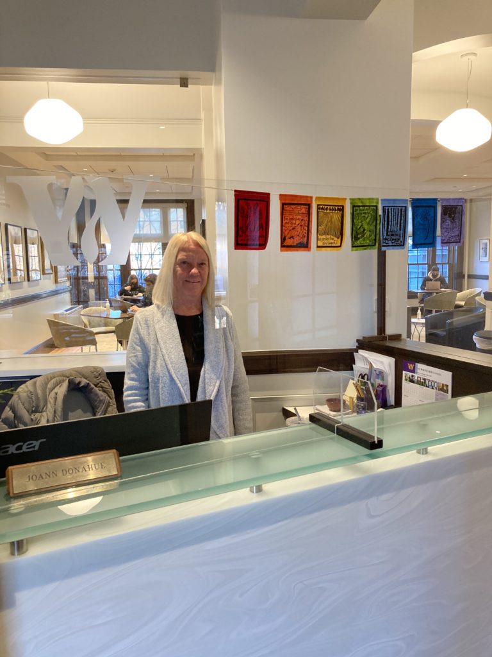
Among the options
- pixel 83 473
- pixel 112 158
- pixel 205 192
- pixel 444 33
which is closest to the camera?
pixel 83 473

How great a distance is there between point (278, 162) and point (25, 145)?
3.77m

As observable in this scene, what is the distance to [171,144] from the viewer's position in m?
5.66

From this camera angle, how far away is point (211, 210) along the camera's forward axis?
241cm

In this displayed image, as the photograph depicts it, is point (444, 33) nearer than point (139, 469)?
No

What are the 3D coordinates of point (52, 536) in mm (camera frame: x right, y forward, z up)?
(-301, 802, -323)

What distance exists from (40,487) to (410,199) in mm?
2418

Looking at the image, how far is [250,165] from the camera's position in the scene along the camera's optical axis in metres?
2.68

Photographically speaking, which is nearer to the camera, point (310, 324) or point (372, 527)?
point (372, 527)

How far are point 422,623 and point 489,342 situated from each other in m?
1.66

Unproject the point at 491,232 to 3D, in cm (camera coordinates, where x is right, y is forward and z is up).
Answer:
(150, 315, 59)

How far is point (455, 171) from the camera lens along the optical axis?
355 inches

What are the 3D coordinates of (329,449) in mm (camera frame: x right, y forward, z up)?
(181, 1110, -261)

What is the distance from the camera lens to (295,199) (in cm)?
254

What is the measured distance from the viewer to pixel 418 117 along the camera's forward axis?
18.2ft

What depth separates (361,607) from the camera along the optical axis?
1051 millimetres

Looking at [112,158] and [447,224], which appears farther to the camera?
[112,158]

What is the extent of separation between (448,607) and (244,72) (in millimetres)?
2479

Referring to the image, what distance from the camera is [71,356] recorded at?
8.85 feet

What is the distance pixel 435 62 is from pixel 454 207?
2.78 metres

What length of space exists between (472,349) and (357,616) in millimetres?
1829

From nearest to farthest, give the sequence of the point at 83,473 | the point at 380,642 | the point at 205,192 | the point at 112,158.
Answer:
the point at 83,473, the point at 380,642, the point at 205,192, the point at 112,158

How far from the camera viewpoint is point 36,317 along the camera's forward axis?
8.43 feet
